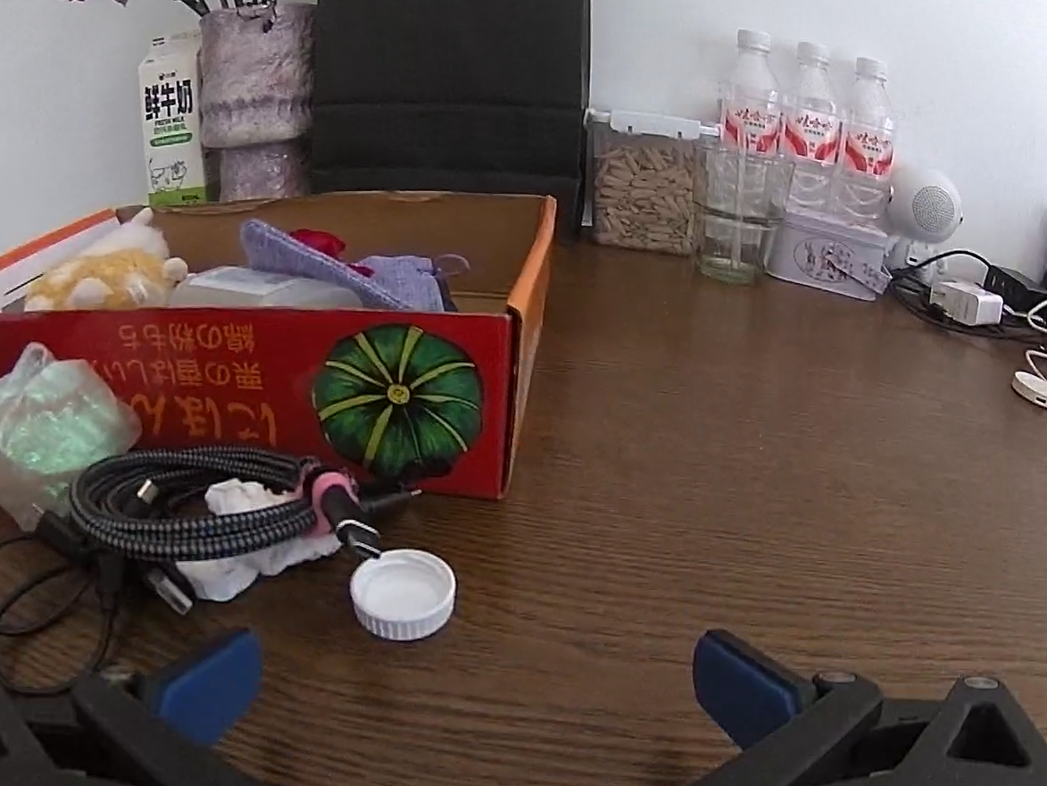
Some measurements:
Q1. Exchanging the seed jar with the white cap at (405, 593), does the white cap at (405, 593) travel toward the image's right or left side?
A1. right

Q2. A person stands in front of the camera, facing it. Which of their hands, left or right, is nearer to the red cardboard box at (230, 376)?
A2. right

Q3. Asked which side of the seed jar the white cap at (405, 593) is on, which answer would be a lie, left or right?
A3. right

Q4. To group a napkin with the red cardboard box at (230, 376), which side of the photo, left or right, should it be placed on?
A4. left

